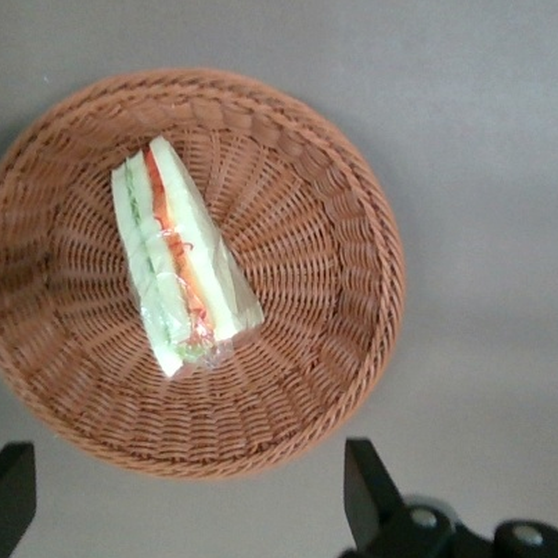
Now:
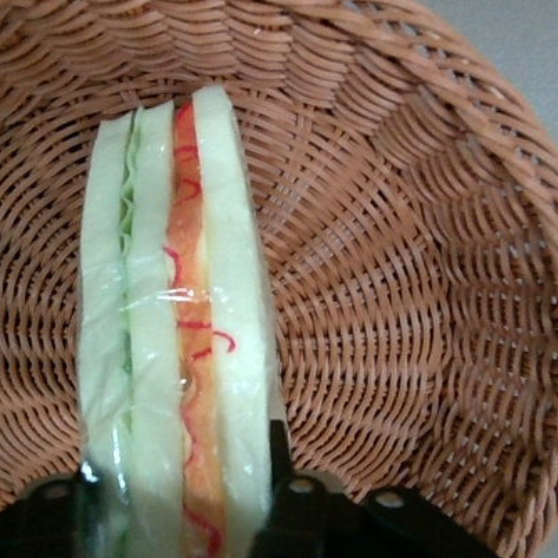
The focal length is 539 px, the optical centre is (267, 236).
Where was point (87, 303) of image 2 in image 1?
[129, 246]
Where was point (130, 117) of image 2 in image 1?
[124, 164]
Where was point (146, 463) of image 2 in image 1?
[168, 298]
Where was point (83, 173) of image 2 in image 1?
[111, 197]
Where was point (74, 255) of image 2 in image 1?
[119, 241]
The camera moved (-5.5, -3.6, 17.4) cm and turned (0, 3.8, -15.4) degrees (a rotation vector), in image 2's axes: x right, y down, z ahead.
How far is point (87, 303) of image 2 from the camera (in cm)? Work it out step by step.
In image 1: (129, 246)
Lens distortion: small
Corrected for the turn = (129, 246) rotated by (0, -3.8, 15.4) degrees = (93, 204)
Shift in y = 204 - 303 = -99 px
Pixels from centre = 204 - 236 = -32 px
Depth = (focal length * move down - pixels from centre * move ahead) / shift = (539 * (-3.6) - (-32) * 17.4) / (-99) = (-1940.4 - (-556.8)) / (-99) = -1383.6 / (-99) = 14.0 cm
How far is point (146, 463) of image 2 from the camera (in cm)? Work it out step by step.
In image 1: (168, 298)
Lens distortion: small
Corrected for the turn = (168, 298) rotated by (0, -3.8, 15.4) degrees = (118, 265)
Shift in y = 265 - 463 = -198 px
Pixels from centre = 265 - 236 = 29 px
Depth = (focal length * move down - pixels from centre * move ahead) / shift = (539 * (-3.6) - 29 * 17.4) / (-198) = (-1940.4 - 504.6) / (-198) = -2445 / (-198) = 12.3 cm
